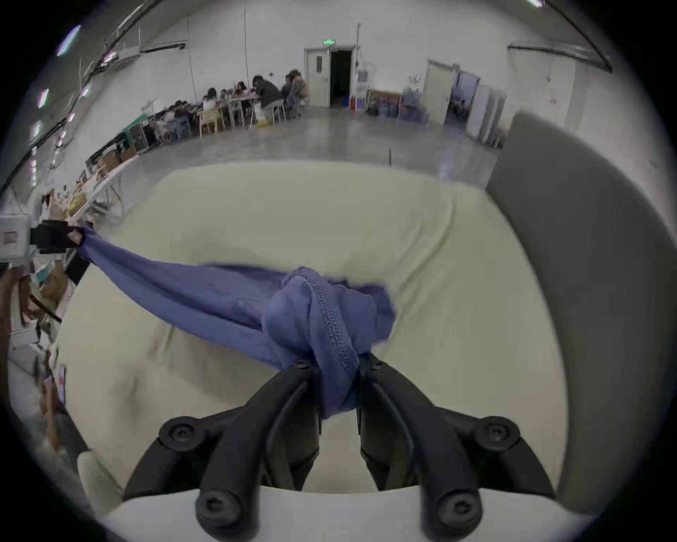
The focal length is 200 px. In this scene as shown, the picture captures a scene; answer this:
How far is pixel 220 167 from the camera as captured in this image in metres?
0.896

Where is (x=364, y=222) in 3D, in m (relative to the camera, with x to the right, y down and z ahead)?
(0.076, -0.147, 0.587)

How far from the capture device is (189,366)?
31.7 centimetres

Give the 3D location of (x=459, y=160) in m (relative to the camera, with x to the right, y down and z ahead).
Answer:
(1.990, -1.820, 2.575)

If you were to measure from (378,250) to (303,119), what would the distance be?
4883 millimetres

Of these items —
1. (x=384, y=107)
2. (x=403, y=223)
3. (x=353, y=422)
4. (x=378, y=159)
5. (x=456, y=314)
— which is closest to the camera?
(x=353, y=422)

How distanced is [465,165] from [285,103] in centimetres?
393.6

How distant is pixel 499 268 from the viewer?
49.3 cm

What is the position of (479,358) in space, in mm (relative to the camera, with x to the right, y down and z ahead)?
(304, 189, 339)

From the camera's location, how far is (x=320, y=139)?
261.6 centimetres

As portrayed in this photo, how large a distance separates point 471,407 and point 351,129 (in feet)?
13.249

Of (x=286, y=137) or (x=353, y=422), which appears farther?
(x=286, y=137)

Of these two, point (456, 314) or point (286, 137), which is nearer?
point (456, 314)

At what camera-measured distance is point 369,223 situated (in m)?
0.585

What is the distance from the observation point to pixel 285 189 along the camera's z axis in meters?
0.705

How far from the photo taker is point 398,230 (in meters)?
0.572

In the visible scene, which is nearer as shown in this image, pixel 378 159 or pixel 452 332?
pixel 452 332

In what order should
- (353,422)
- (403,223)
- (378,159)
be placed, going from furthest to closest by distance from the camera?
1. (378,159)
2. (403,223)
3. (353,422)

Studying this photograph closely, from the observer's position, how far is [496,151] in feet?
12.872

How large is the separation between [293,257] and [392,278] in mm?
249

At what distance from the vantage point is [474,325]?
0.386 metres

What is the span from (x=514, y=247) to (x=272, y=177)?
102.0 centimetres

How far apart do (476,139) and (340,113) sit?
397.6 centimetres
